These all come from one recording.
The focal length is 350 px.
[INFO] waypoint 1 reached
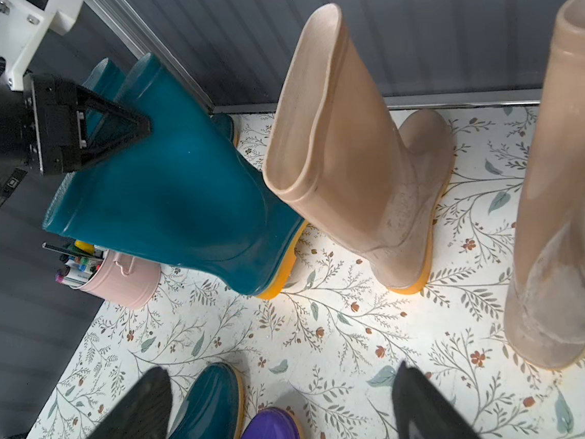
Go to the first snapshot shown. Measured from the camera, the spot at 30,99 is 24 centimeters away.
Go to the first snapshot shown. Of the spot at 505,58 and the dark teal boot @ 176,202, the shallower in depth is the dark teal boot @ 176,202.
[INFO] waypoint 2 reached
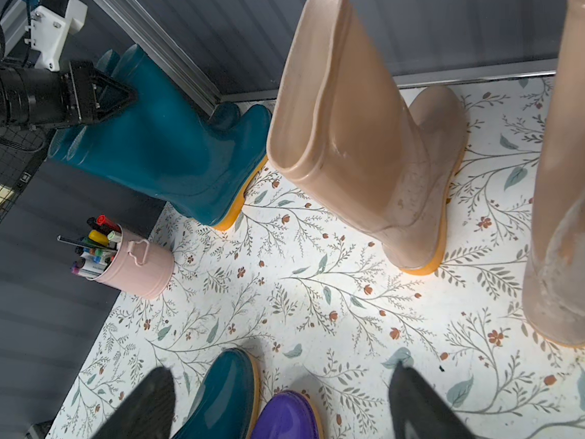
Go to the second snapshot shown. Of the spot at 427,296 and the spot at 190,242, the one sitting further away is the spot at 190,242.
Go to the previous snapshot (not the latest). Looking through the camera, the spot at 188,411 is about 44 centimeters away.
